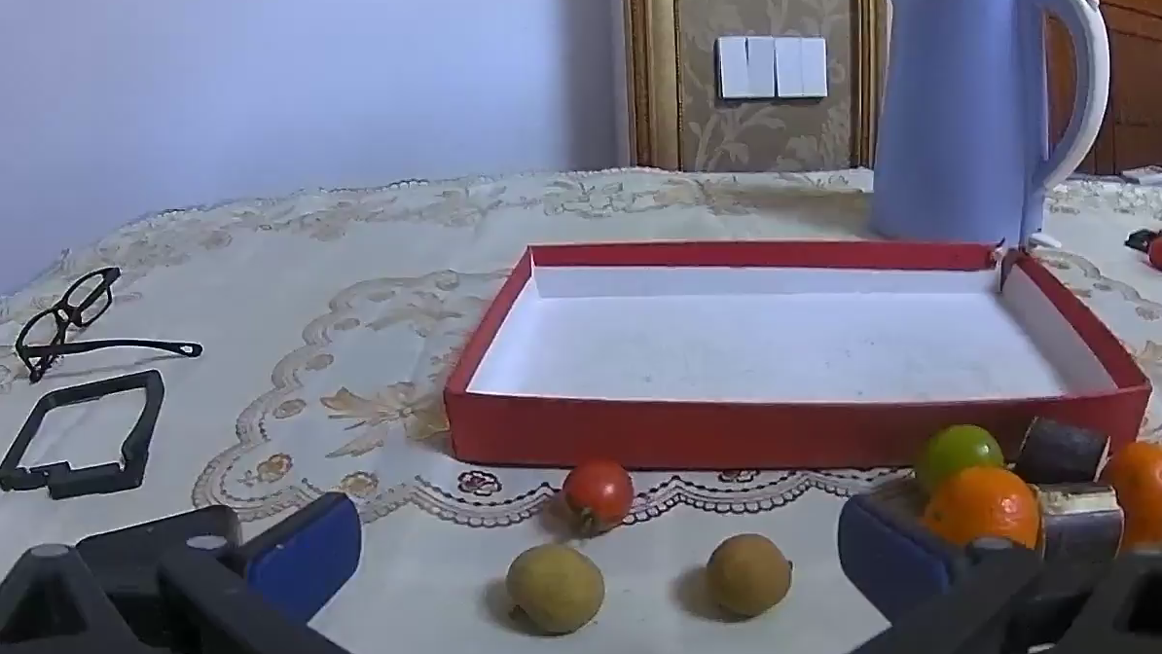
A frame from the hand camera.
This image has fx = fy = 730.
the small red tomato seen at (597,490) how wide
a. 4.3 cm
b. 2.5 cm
b

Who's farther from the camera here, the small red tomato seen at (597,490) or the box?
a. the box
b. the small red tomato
a

